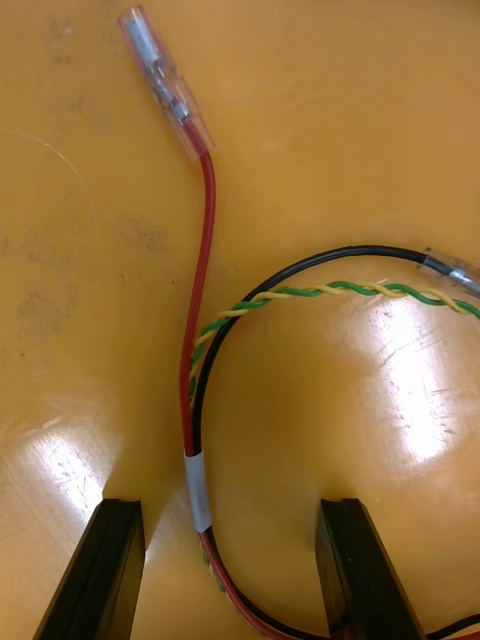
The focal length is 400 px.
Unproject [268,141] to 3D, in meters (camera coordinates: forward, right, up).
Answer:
(0.071, 0.007, 0.032)

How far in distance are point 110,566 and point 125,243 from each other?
6.6 cm

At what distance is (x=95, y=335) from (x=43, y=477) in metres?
0.042

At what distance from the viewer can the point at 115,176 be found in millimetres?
74

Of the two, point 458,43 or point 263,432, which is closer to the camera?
point 458,43

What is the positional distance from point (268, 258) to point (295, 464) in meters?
0.051

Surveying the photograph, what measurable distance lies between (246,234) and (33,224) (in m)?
0.042

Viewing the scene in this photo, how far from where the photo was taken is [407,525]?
101 millimetres

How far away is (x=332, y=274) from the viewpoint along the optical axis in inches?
3.12

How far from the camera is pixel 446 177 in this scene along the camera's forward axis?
0.240ft

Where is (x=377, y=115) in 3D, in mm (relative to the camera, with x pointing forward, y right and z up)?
(70, 26, 36)

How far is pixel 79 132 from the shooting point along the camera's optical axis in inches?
2.80

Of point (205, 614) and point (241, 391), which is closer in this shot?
point (241, 391)

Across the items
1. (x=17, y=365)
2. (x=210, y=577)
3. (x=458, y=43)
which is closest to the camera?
(x=458, y=43)

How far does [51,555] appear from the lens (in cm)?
10.6

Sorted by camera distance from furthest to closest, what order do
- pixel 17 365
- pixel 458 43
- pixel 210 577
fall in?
pixel 210 577 > pixel 17 365 > pixel 458 43

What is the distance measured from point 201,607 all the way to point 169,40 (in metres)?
0.138

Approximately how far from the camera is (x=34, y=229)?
77mm

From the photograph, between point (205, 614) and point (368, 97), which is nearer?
point (368, 97)

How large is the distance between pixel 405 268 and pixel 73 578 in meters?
0.091

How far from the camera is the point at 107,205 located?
0.247 ft

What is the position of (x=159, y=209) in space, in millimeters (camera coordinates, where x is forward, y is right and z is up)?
(76, -14, 21)

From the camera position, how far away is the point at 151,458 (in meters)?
0.095
